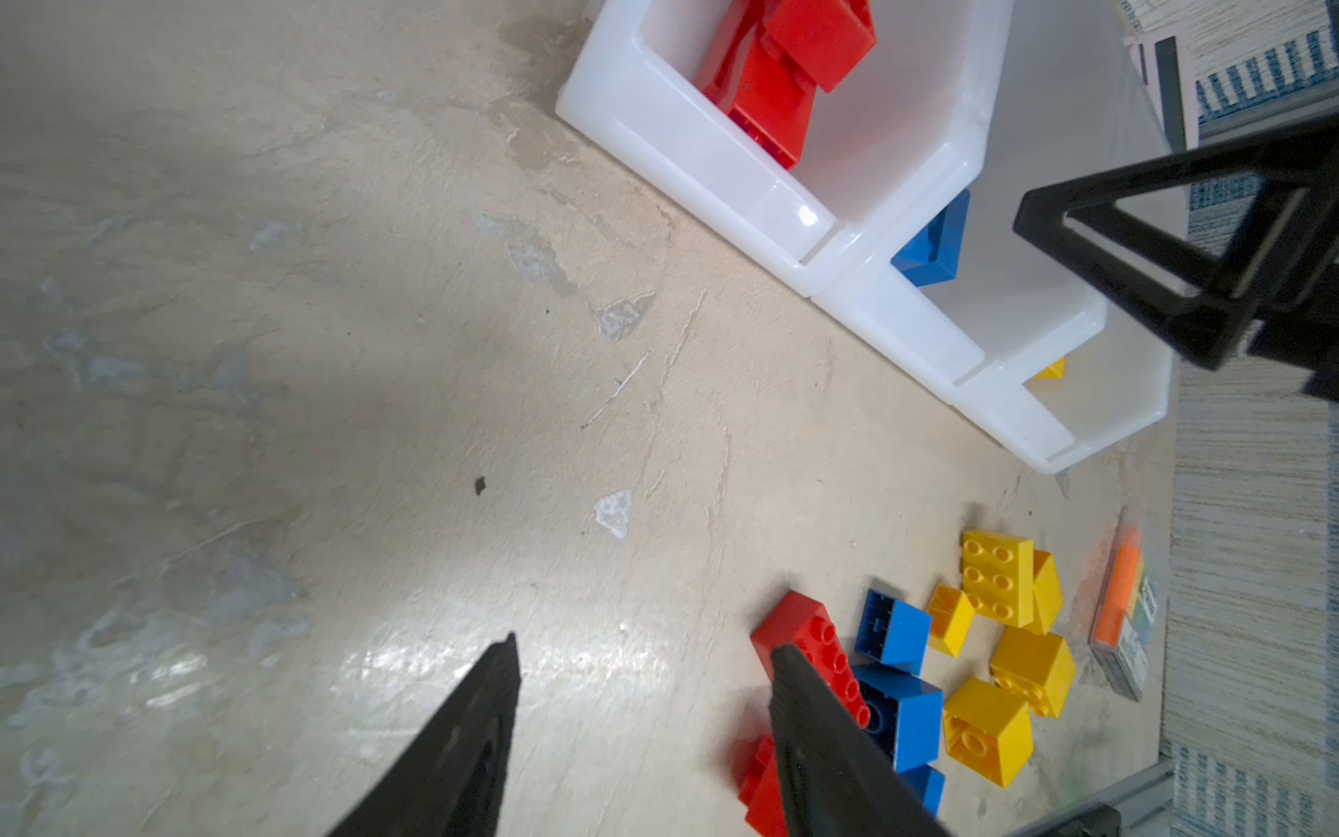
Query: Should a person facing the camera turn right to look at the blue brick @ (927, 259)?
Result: no
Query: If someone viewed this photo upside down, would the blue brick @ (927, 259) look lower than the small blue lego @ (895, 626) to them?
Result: yes
